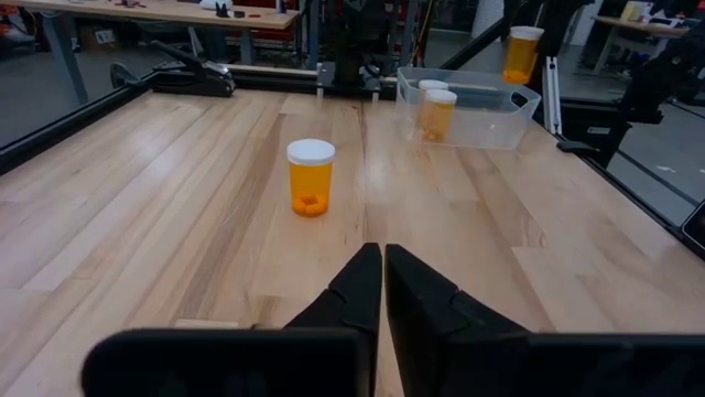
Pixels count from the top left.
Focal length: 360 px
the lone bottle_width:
4.0 cm
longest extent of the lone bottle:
7.8 cm
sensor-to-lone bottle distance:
34.2 cm
